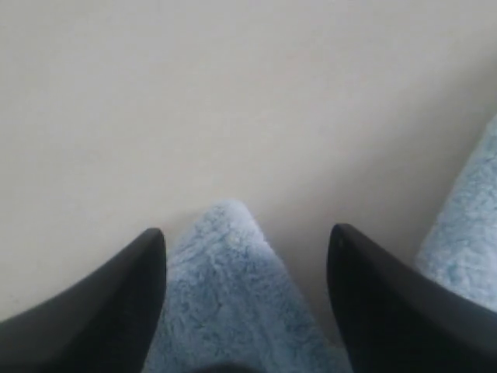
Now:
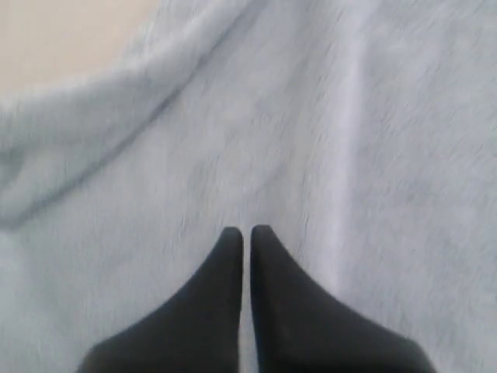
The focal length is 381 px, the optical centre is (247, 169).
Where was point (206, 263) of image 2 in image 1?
on the gripper
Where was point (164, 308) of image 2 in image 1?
on the gripper
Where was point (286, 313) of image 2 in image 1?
on the gripper
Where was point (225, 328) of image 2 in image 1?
on the gripper
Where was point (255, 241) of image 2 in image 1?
on the gripper
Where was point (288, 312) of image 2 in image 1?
on the gripper
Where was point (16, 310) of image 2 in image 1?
out of view
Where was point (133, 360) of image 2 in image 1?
on the gripper
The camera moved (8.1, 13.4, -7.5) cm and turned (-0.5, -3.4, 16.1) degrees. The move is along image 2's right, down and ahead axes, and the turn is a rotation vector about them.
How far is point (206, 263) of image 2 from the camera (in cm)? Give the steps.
In image 1: it moves with the camera, so can't triangulate
Depth ≈ 8.9 cm
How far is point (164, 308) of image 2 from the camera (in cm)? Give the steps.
In image 1: it moves with the camera, so can't triangulate
Depth ≈ 6.9 cm
